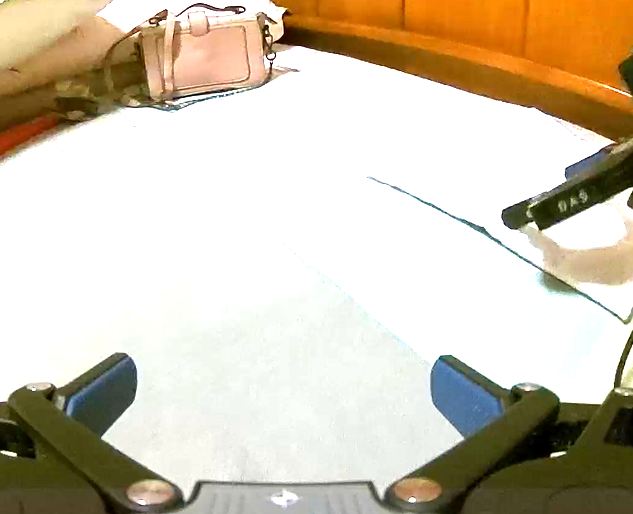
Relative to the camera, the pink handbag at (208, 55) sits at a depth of 67.7 centimetres.
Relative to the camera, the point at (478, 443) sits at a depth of 7.4 centimetres.
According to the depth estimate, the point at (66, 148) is 54.4 centimetres from the camera.
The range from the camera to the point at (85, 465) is 6.4 centimetres.
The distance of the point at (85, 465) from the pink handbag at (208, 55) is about 72.9 centimetres.
